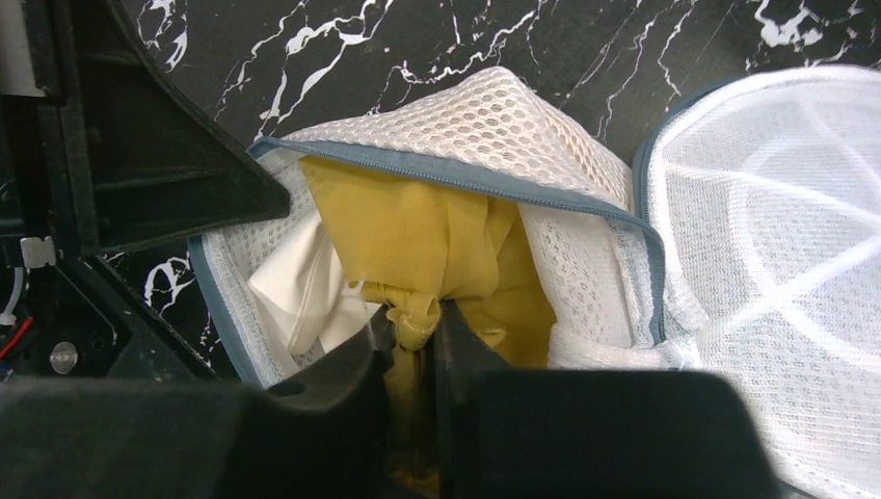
Question: How far must the arm move sideways so the gripper is aligned with the laundry bag near (708, 260) (inches)? Digits only. Use signs: + is left.
Answer: -4.8

Question: Estimate the distance between the camera and the laundry bag near (708, 260). Measure in inches. Digits only.
Answer: 7.6

